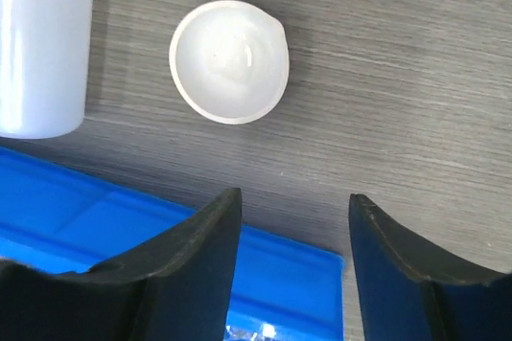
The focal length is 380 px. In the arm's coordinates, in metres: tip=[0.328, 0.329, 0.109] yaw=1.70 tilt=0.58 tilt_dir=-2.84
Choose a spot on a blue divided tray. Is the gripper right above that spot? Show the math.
Blue divided tray: pixel (61, 219)
Going straight down, the gripper lands at: (312, 143)
Gap right in the picture ≈ -0.135 m
Gap up in the picture ≈ -0.034 m
Picture right, in the arm's axes = (cos(yaw), sin(yaw)) = (cos(1.70), sin(1.70)) = (-0.129, 0.992)
Picture up, in the arm's axes = (-sin(yaw), cos(yaw)) = (-0.992, -0.129)
Move = gap right × picture right + gap up × picture up = -0.135 × (-0.129, 0.992) + (-0.034) × (-0.992, -0.129) = (0.051, -0.130) m
Goal = tip + move = (0.328, 0.329) + (0.051, -0.130) = (0.379, 0.199) m
Length of the move = √(0.051² + (-0.130)²) = 0.140 m
Lined up (within 0.02 m)? 0.140 ≥ 0.02, so no
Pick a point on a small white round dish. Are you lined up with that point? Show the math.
Small white round dish: pixel (227, 51)
Going straight down, the gripper lands at: (312, 143)
Gap right in the picture ≈ -0.045 m
Gap up in the picture ≈ 0.056 m
Picture right, in the arm's axes = (cos(yaw), sin(yaw)) = (cos(1.70), sin(1.70)) = (-0.129, 0.992)
Picture up, in the arm's axes = (-sin(yaw), cos(yaw)) = (-0.992, -0.129)
Move = gap right × picture right + gap up × picture up = -0.045 × (-0.129, 0.992) + 0.056 × (-0.992, -0.129) = (-0.050, -0.052) m
Goal = tip + move = (0.328, 0.329) + (-0.050, -0.052) = (0.278, 0.277) m
Length of the move = √((-0.050)² + (-0.052)²) = 0.072 m
Lined up (within 0.02 m)? 0.072 ≥ 0.02, so no
